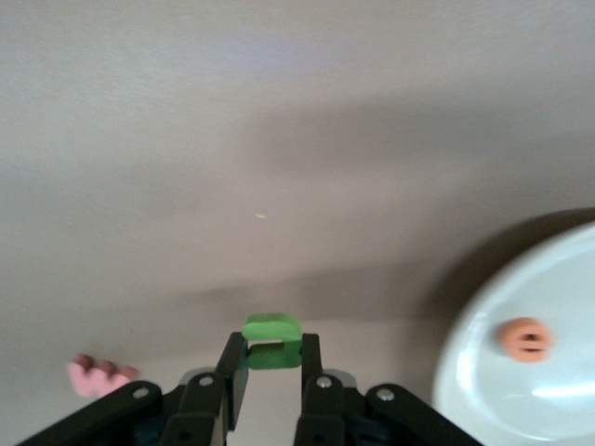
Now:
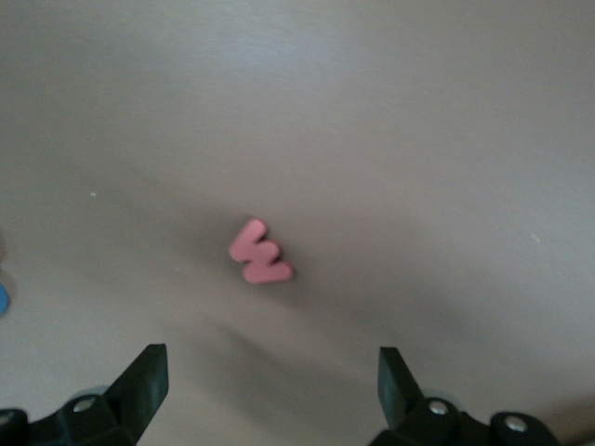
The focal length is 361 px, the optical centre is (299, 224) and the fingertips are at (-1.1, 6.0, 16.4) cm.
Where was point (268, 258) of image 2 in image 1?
[103, 380]
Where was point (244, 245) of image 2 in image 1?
[81, 383]
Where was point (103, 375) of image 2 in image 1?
out of view
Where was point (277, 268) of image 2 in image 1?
[117, 380]
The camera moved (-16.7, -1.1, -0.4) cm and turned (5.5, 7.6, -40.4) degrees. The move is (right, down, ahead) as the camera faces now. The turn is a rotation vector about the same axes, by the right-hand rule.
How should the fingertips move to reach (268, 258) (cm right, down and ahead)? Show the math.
Same point in image 1: (103, 380)
Lens distortion: small
With the camera's turn undone = (103, 380) rotated by (-5.5, -7.6, 40.4) degrees = (-45, 231)
Parallax in x = -45 - 268 = -313 px
Pixels from centre = -45 - 299 = -344 px
Depth = (focal length * move right - pixels from centre * move ahead) / parallax = (361 * (-16.7) - (-344) * (-0.4)) / (-313) = (-6028.7 - 137.6) / (-313) = -6166.3 / (-313) = 19.7 cm
Right of the camera = (x - centre x) * depth / focal length = (268 - 299) * 19.7 / 361 = -1.7 cm
Down from the camera = (y - centre y) * depth / focal length = (258 - 224) * 19.7 / 361 = 1.9 cm
From the fingertips = (right, down, depth) - fingertips = (-1.7, 1.9, 19.7) - (-1.1, 6.0, 16.4) = (-0.6, -4.1, 3.3) cm
Between the fingers? no
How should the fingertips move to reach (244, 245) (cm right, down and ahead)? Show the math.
Same point in image 1: (81, 383)
Lens distortion: small
With the camera's turn undone = (81, 383) rotated by (-5.5, -7.6, 40.4) degrees = (-68, 217)
Parallax in x = -68 - 244 = -312 px
Pixels from centre = -68 - 299 = -367 px
Depth = (focal length * move right - pixels from centre * move ahead) / parallax = (361 * (-16.7) - (-367) * (-0.4)) / (-312) = (-6028.7 - 146.8) / (-312) = -6175.5 / (-312) = 19.8 cm
Right of the camera = (x - centre x) * depth / focal length = (244 - 299) * 19.8 / 361 = -3.0 cm
Down from the camera = (y - centre y) * depth / focal length = (245 - 224) * 19.8 / 361 = 1.2 cm
From the fingertips = (right, down, depth) - fingertips = (-3.0, 1.2, 19.8) - (-1.1, 6.0, 16.4) = (-1.9, -4.8, 3.4) cm
Between the fingers? no
